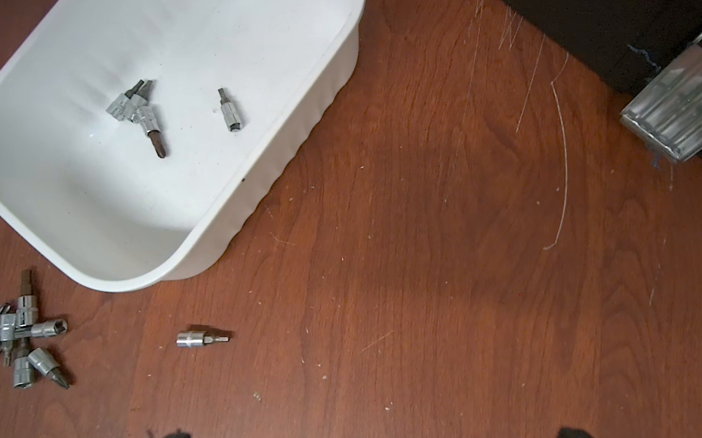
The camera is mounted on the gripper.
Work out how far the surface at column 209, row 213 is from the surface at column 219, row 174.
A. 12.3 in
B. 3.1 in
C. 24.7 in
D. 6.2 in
B
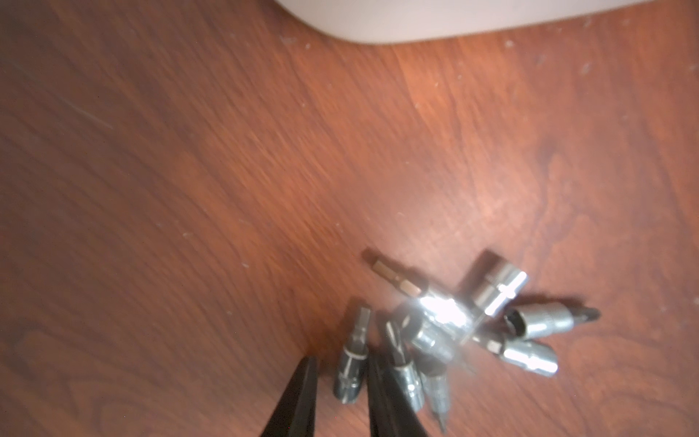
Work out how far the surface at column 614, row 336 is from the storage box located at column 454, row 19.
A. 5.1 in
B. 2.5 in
A
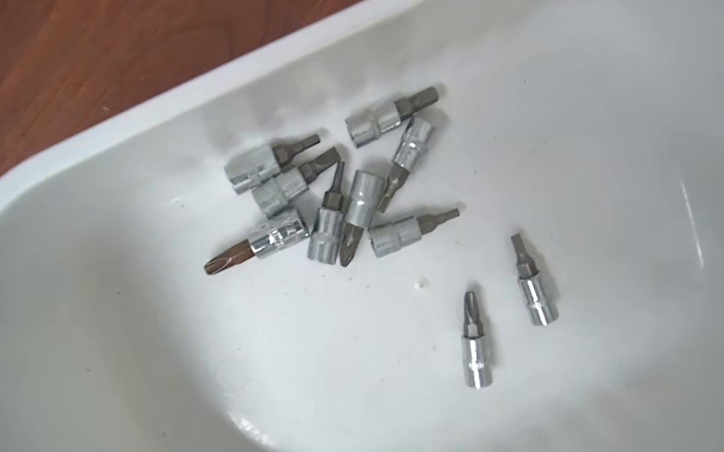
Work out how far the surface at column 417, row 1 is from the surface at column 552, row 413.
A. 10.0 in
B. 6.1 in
B
